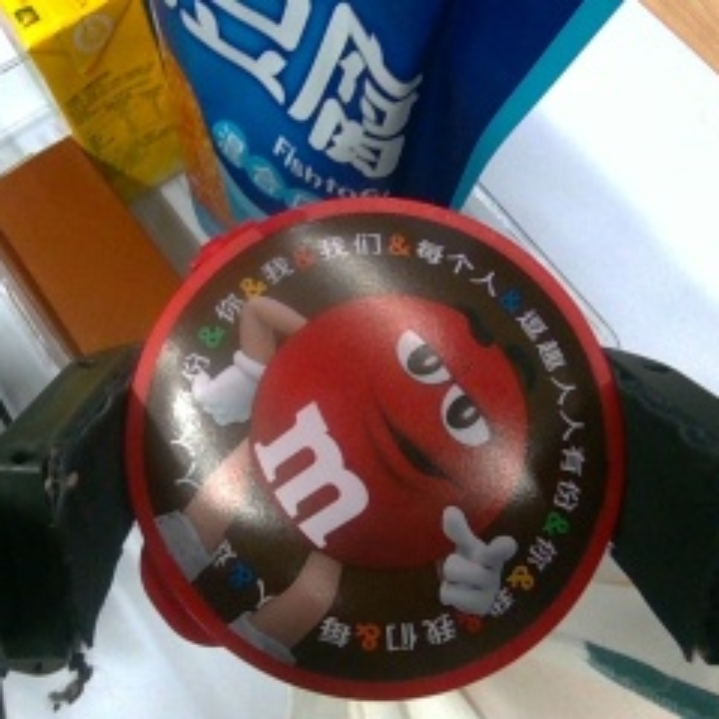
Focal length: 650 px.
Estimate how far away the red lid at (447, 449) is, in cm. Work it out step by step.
Actual size ~ 6.4 cm
Edge pixels: (130, 449), (621, 449)
Apparent size = 621 - 130 = 491 px
Depth = focal length * actual size / apparent size = 650 * 6.4 / 491 = 8.5 cm
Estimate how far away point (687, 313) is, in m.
0.29
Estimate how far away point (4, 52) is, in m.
0.29
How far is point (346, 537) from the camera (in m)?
0.08
